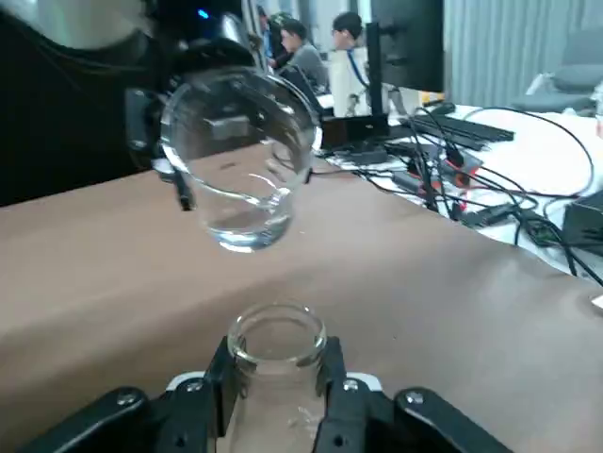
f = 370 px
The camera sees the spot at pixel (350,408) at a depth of 97mm.
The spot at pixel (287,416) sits 151mm from the camera.
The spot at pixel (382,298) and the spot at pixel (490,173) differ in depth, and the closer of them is the spot at pixel (382,298).
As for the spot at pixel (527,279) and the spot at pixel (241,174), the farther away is the spot at pixel (527,279).
